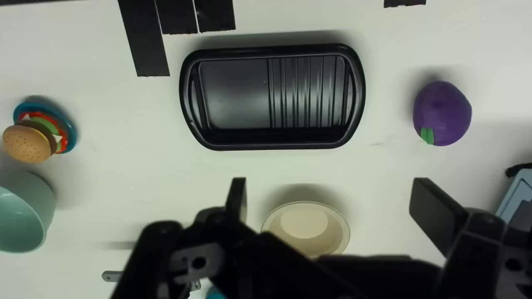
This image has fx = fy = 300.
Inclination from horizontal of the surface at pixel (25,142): 7°
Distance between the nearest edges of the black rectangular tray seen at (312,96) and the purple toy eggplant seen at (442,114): 6.7cm
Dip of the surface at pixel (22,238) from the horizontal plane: 47°
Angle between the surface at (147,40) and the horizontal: 0°
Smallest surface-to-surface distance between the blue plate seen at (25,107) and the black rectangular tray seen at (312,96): 20.3cm
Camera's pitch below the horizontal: 58°
